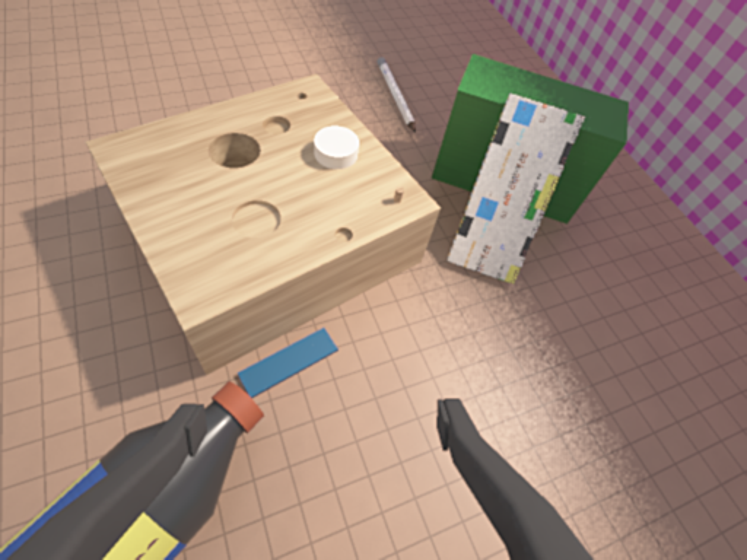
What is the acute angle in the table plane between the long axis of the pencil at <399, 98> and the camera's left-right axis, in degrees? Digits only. 74
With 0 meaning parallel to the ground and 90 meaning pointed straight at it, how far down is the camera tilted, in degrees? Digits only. 57
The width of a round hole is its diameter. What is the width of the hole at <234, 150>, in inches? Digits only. 1.4
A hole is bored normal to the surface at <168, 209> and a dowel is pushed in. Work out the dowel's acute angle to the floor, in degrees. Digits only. 90
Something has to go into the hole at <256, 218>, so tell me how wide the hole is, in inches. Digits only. 1.2
